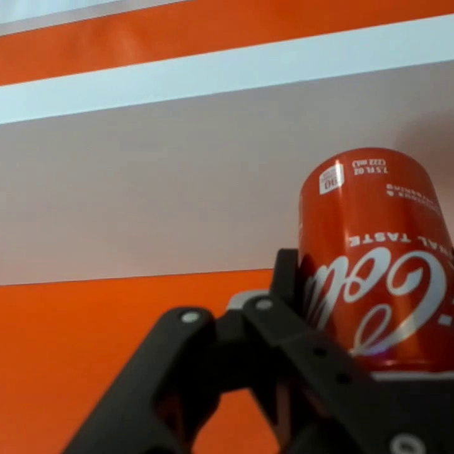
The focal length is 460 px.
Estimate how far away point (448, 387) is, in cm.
9.3
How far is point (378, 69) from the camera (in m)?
0.186
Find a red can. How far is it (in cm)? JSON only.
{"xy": [385, 298], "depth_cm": 12.6}
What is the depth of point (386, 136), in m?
0.222
